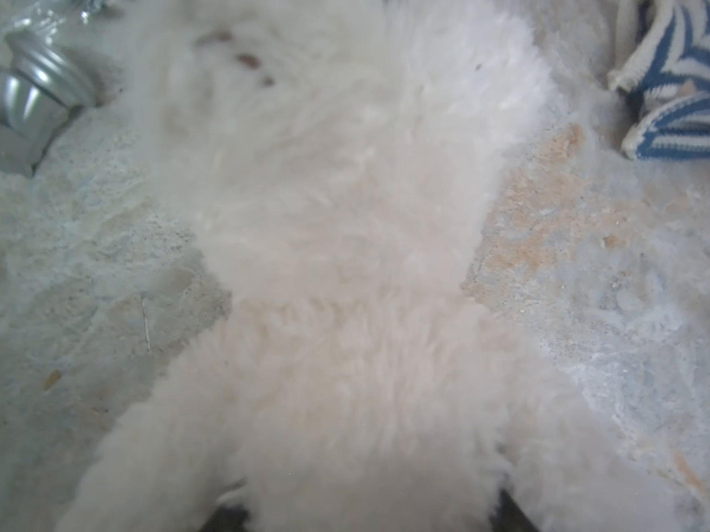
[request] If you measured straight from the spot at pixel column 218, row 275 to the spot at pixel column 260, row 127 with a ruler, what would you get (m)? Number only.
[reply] 0.075
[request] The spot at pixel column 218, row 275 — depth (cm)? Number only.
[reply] 14.5
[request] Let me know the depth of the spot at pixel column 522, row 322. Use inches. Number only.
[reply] 6.1
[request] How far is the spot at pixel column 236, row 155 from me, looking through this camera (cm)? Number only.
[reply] 15.6
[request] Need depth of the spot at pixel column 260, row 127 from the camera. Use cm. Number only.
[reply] 16.0
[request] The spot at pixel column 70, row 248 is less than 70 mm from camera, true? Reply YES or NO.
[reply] NO
